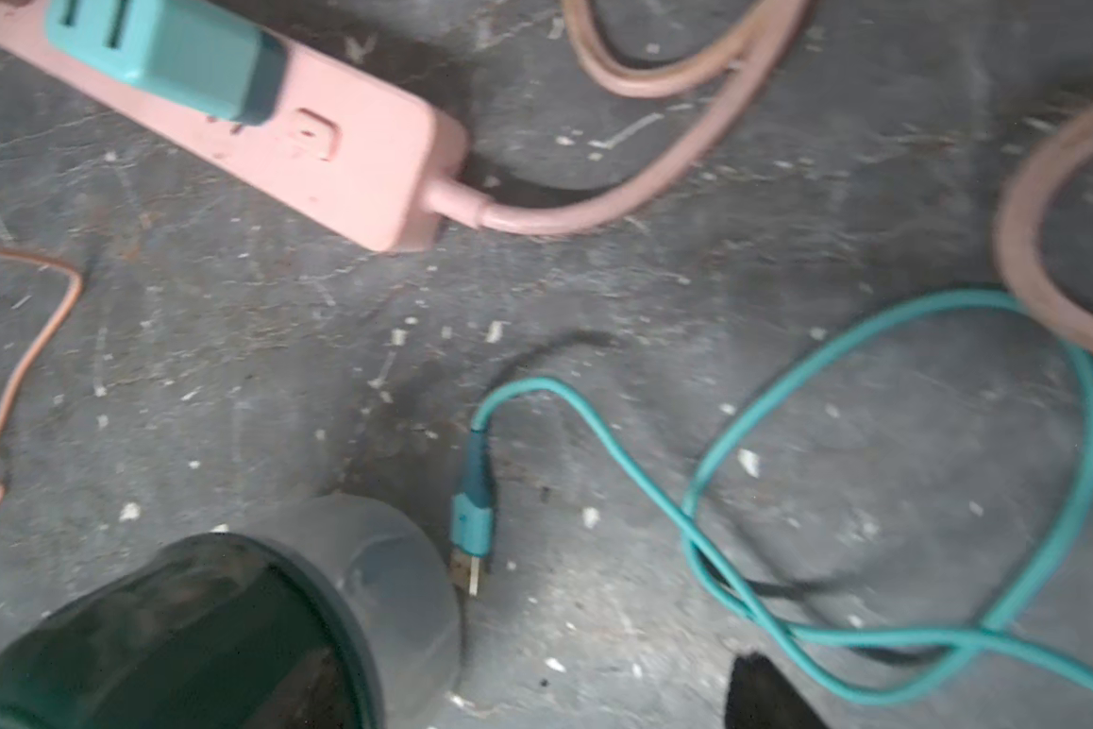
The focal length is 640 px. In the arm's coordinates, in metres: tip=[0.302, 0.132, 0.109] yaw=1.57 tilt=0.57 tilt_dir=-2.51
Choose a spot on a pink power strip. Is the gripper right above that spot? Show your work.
Pink power strip: pixel (360, 150)
Spot straight below the gripper: (663, 506)
Error right in the image ≈ -0.086 m
Error up in the image ≈ 0.096 m
Image right, in the arm's axes = (cos(yaw), sin(yaw)) = (cos(1.57), sin(1.57)) = (0.001, 1.000)
Image up, in the arm's axes = (-sin(yaw), cos(yaw)) = (-1.000, 0.001)
Move = error right × image right + error up × image up = -0.086 × (0.001, 1.000) + 0.096 × (-1.000, 0.001) = (-0.096, -0.086) m
Target = tip + move = (0.302, 0.132) + (-0.096, -0.086) = (0.206, 0.046) m
Length of the move = √((-0.096)² + (-0.086)²) = 0.129 m
Lined up (within 0.02 m)? 0.129 ≥ 0.02, so no
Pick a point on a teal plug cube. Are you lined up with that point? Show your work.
Teal plug cube: pixel (139, 28)
Spot straight below the gripper: (663, 506)
Error right in the image ≈ -0.118 m
Error up in the image ≈ 0.116 m
Image right, in the arm's axes = (cos(yaw), sin(yaw)) = (cos(1.57), sin(1.57)) = (0.001, 1.000)
Image up, in the arm's axes = (-sin(yaw), cos(yaw)) = (-1.000, 0.001)
Move = error right × image right + error up × image up = -0.118 × (0.001, 1.000) + 0.116 × (-1.000, 0.001) = (-0.116, -0.118) m
Target = tip + move = (0.302, 0.132) + (-0.116, -0.118) = (0.186, 0.014) m
Length of the move = √((-0.116)² + (-0.118)²) = 0.165 m
Lined up (within 0.02 m)? 0.165 ≥ 0.02, so no
